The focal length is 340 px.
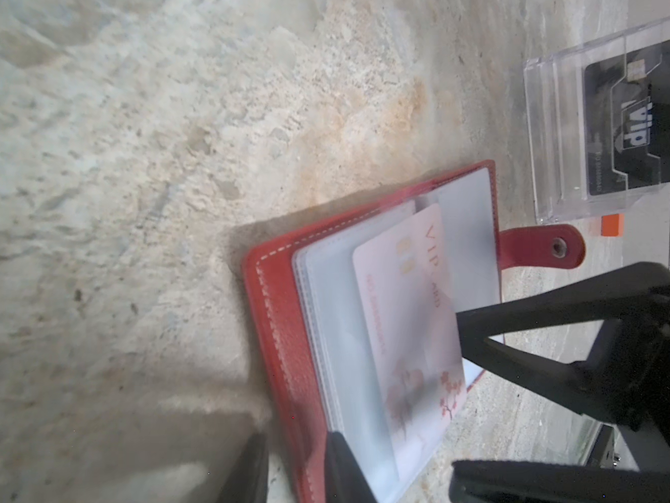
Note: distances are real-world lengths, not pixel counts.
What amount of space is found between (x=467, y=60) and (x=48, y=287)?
7.83 inches

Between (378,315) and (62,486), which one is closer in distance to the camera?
(62,486)

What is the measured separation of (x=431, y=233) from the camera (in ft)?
0.49

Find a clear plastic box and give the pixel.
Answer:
(554, 106)

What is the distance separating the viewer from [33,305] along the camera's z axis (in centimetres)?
5.8

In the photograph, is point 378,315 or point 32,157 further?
point 378,315

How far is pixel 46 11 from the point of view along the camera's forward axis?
0.06 meters

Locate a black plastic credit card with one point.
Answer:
[646,116]

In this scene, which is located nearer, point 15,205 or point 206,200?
point 15,205

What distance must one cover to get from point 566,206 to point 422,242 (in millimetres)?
190

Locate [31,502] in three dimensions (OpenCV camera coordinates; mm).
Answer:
(-58, 45, 58)

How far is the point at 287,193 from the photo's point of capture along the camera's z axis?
10.1 cm

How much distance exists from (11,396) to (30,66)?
58 mm

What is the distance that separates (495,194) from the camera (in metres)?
0.20

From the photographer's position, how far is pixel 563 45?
301mm

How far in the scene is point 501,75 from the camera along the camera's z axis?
21.5 centimetres

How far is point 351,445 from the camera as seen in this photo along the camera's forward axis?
11.6cm

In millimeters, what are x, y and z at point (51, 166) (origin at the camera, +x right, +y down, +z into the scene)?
(-55, -15, 60)

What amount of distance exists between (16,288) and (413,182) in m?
0.13
